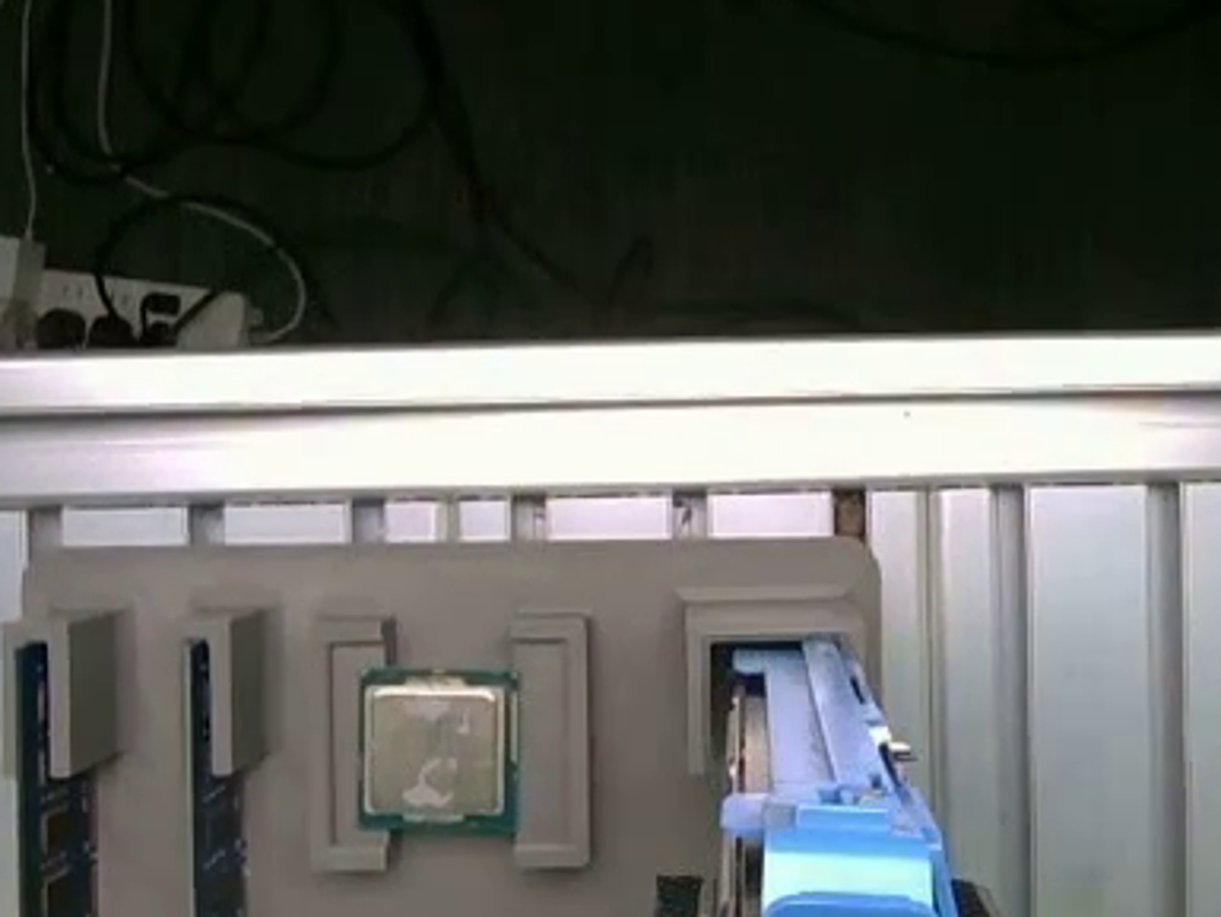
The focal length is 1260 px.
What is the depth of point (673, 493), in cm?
31.4
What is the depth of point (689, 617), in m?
0.288
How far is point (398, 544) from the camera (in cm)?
30.5
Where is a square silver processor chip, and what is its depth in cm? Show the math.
Position in the image: (436, 731)
Opposite edges: (363, 752), (509, 752)
Size in the image = 509 − 363 = 146 px
Physical size ≈ 3.4 cm
Distance = focal length × physical size ÷ size in the image = 1260 × 3.4 ÷ 146 = 29.3 cm
